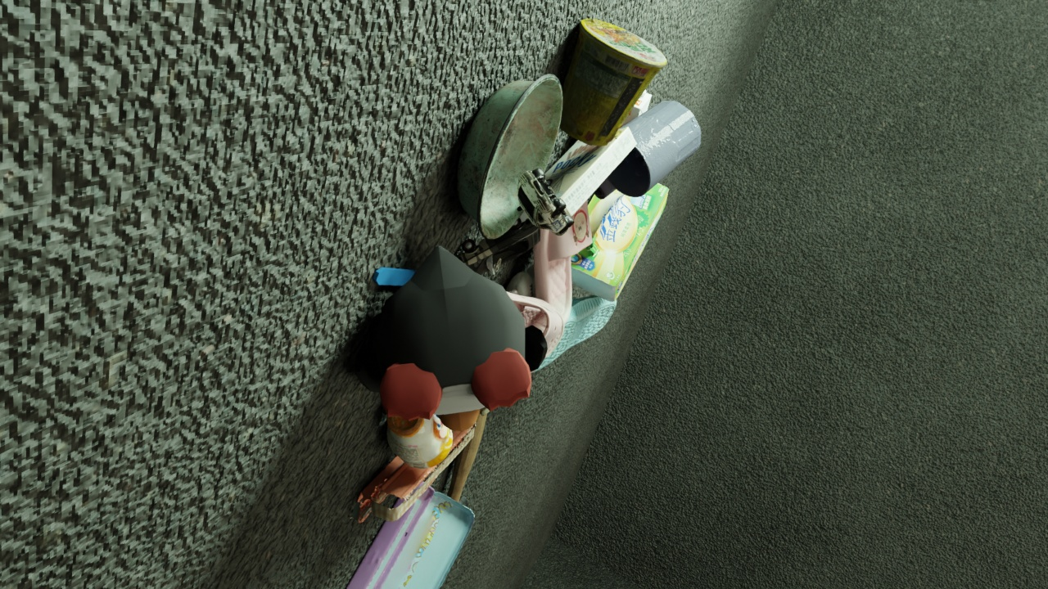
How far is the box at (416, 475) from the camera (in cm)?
85.0
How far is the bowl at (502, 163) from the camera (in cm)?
68.5
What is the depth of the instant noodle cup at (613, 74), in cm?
80.2
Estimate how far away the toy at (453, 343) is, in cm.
68.1
